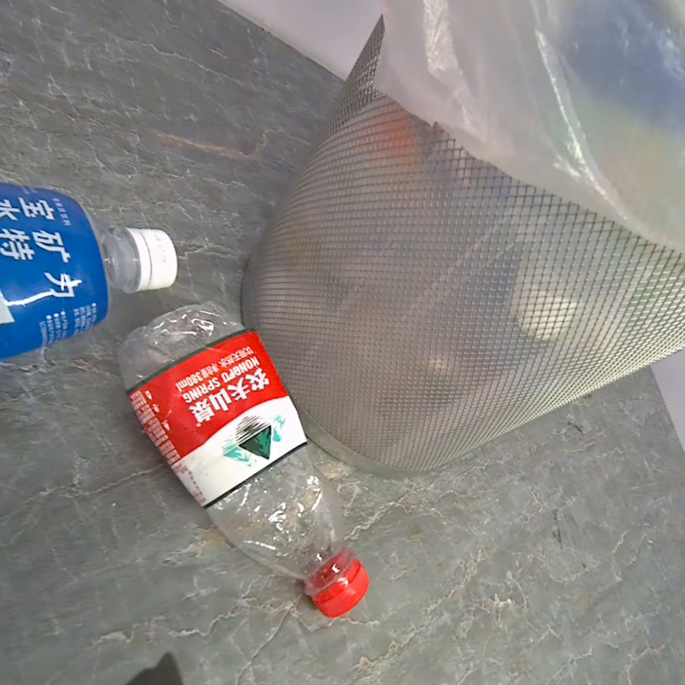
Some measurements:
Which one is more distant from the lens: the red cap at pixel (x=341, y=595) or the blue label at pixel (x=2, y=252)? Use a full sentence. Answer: Between the red cap at pixel (x=341, y=595) and the blue label at pixel (x=2, y=252), the more distant from the lens is the red cap.
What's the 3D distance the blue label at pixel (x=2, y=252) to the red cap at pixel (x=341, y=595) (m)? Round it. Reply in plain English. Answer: Straight-line distance, the blue label at pixel (x=2, y=252) to the red cap at pixel (x=341, y=595): 0.22 metres.
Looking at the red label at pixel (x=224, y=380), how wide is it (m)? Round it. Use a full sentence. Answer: Measured across, the red label at pixel (x=224, y=380) comes to 0.04 metres.
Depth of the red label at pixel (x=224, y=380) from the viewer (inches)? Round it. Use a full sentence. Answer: From the viewpoint of this photo, the red label at pixel (x=224, y=380) is 11 inches away.
